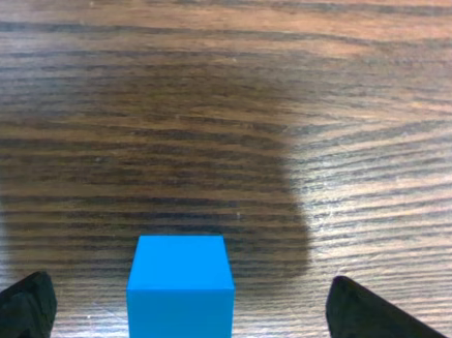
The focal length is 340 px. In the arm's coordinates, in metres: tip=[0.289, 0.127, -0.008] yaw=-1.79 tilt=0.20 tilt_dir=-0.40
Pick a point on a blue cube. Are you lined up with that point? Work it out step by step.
Blue cube: pixel (181, 303)
Going straight down, the gripper lands at: (189, 293)
Gap right in the picture ≈ -0.002 m
Gap up in the picture ≈ 0.009 m (as if seen from straight overhead; perspective puts the point's pixel below the landing spot)
Picture right, in the arm's axes = (cos(yaw), sin(yaw)) = (cos(-1.79), sin(-1.79)) = (-0.217, -0.976)
Picture up, in the arm's axes = (-sin(yaw), cos(yaw)) = (0.976, -0.217)
Move = gap right × picture right + gap up × picture up = -0.002 × (-0.217, -0.976) + 0.009 × (0.976, -0.217) = (0.009, 0.000) m
Target = tip + move = (0.289, 0.127) + (0.009, 0.000) = (0.298, 0.127) m
Distance to move = √(0.009² + 0.000²) = 0.009 m
Lined up (within 0.02 m)? 0.009 < 0.02, so yes
